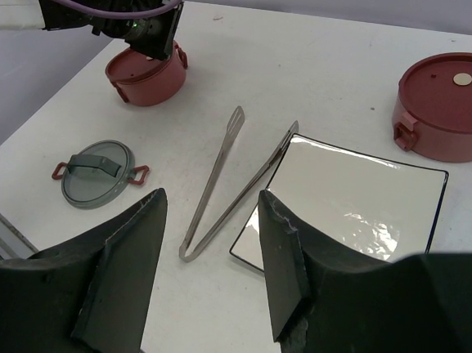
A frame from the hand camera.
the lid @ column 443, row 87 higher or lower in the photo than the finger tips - higher
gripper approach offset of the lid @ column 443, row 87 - 27.3 centimetres
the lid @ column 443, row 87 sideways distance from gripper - right 30.3 centimetres
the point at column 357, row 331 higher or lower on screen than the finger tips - lower
